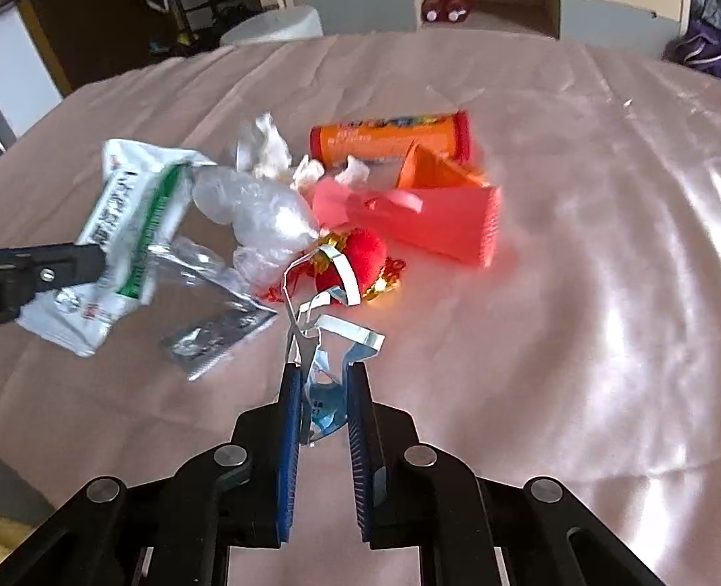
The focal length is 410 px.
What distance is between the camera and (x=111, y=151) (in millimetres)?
179

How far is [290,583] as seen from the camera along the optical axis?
116 millimetres

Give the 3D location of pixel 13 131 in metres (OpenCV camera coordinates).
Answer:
(-1.371, -0.643, 1.121)

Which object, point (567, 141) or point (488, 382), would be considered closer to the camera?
point (488, 382)

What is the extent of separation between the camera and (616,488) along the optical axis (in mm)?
118

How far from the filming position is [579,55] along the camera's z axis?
332mm

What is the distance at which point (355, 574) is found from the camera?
0.12 metres

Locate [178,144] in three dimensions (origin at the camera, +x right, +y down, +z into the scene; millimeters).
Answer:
(-152, -125, 308)

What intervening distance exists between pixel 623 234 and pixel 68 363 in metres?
0.31

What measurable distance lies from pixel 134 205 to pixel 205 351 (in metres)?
0.09

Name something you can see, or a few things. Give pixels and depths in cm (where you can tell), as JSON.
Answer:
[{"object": "round table", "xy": [621, 272], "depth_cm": 17.4}, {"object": "orange tube", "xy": [387, 137], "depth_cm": 22.7}, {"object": "red ornament", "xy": [360, 252], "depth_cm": 16.7}, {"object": "silver wrapper", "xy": [213, 332], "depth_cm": 17.6}, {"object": "pink paper bag", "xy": [427, 218], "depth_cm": 17.8}, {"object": "clear plastic bag", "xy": [260, 214]}]

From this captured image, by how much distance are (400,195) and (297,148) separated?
12.9cm

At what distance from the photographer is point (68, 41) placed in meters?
1.32

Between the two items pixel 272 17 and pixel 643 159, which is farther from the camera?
pixel 272 17

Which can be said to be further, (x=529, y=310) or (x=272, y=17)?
(x=272, y=17)

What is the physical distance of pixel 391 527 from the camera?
63 millimetres

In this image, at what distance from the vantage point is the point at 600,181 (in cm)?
21.4
